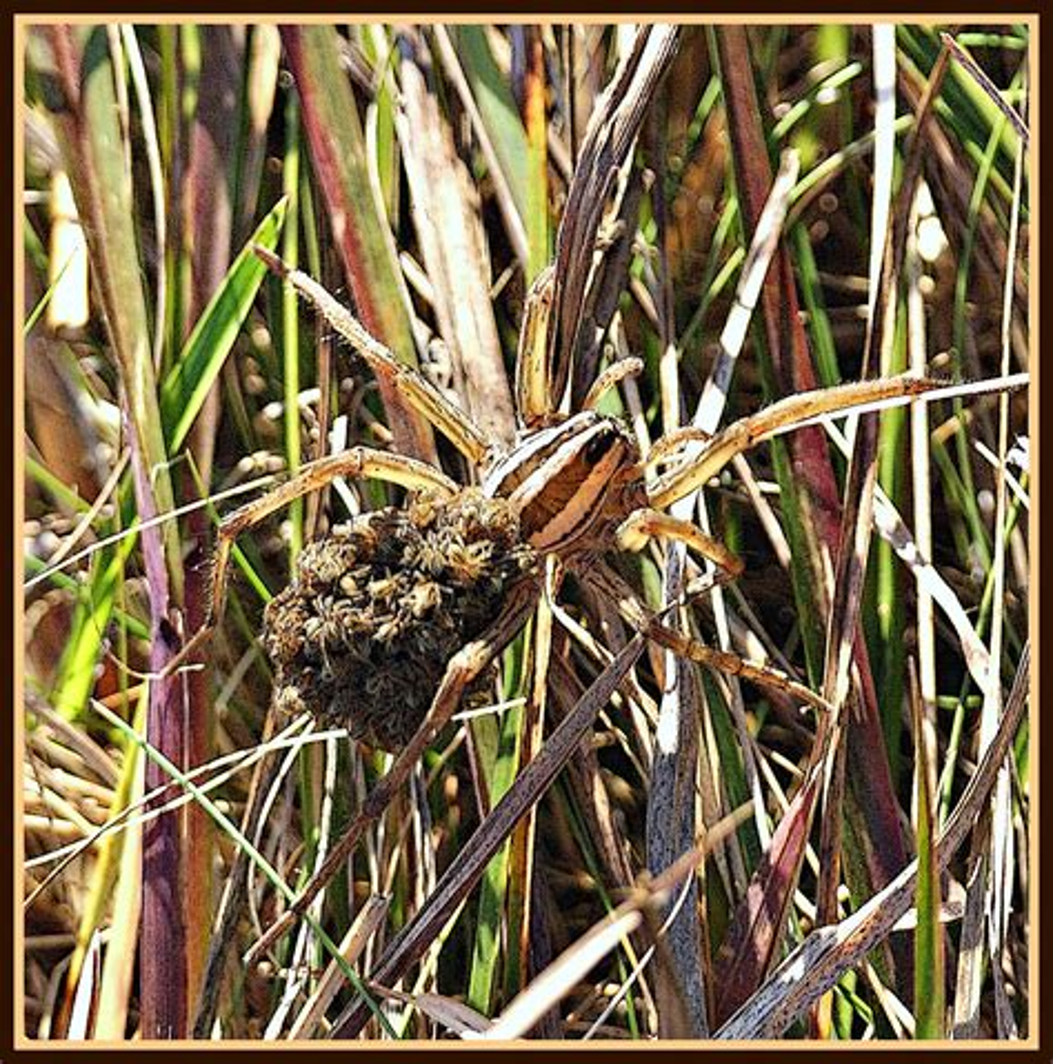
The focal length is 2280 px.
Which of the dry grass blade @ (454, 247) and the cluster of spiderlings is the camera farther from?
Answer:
dry grass blade
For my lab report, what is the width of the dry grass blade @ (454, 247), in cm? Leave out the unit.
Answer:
0.4
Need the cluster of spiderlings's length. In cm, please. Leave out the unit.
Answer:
1.7
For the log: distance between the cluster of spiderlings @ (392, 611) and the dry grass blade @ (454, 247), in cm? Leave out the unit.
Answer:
3.3
